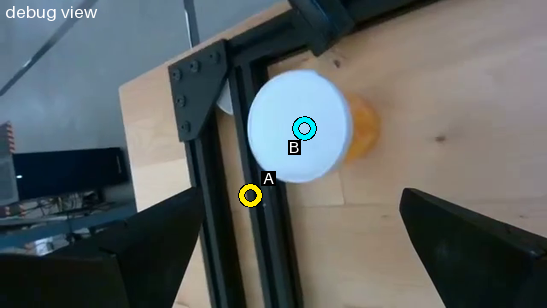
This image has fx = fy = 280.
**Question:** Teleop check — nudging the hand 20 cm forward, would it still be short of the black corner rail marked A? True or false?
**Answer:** False.

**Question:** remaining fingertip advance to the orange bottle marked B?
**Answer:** 1 cm along the approach axis.

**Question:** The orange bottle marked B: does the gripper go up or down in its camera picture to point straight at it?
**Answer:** Shift up, then it points at the orange bottle marked B.

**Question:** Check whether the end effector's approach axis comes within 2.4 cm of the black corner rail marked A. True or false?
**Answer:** False.

